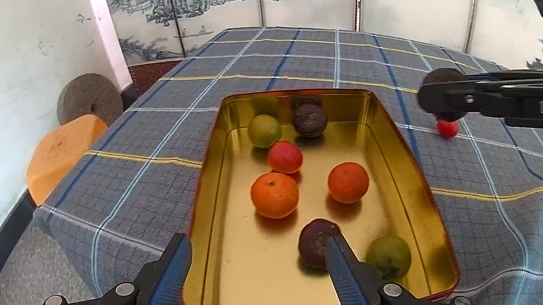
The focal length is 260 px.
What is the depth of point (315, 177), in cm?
25.6
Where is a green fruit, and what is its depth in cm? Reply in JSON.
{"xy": [388, 254], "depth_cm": 15.2}
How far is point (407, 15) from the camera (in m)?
0.75
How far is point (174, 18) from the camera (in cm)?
123.1
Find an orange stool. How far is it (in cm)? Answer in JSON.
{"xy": [62, 148], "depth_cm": 65.6}
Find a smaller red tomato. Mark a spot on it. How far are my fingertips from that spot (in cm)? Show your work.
Where the fingertips would meet: at (256, 237), depth ≈ 13.1 cm
Smaller red tomato: at (285, 157), depth ≈ 24.4 cm
Ahead = object depth − fingertip depth = 24.4 − 13.1 = 11.3 cm
Right of the fingertips ≈ 2.7 cm
Down from the fingertips ≈ -4.7 cm
Distance = √(ahead² + right² + down²) = √(11.3² + 2.7² + (-4.7)²) = 12.5 cm
